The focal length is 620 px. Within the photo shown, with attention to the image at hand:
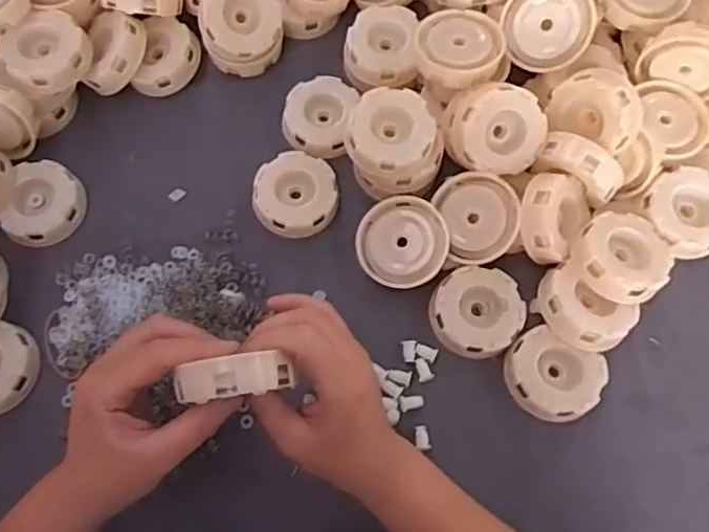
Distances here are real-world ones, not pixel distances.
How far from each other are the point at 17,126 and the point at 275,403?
32.0cm

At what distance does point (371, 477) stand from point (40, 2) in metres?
0.43

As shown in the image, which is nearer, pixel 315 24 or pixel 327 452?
pixel 327 452

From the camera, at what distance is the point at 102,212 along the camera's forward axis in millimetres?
481

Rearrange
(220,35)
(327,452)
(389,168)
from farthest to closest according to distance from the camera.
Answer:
(220,35), (389,168), (327,452)

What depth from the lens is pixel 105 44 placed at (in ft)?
1.62

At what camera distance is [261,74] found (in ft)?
1.72

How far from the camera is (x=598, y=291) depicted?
44.3 centimetres

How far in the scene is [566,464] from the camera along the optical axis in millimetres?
441

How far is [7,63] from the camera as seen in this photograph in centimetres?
45.0

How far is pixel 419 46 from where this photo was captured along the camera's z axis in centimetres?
48.2

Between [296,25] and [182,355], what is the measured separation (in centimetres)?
33.0

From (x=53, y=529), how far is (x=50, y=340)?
15.8cm

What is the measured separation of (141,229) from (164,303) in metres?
0.07

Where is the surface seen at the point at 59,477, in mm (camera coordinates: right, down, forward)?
(-164, 117, 332)

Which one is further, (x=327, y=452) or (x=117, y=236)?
(x=117, y=236)

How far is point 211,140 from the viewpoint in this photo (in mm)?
505

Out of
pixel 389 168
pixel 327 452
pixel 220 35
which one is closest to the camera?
pixel 327 452

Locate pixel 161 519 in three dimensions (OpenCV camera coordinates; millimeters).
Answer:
(-130, 171, 408)

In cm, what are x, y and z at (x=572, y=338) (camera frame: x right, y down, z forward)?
(15.1, 5.1, 44.1)

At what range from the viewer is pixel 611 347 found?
1.460ft

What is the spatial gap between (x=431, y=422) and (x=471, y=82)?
0.837 feet

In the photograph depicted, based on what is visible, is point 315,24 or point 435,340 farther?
point 315,24
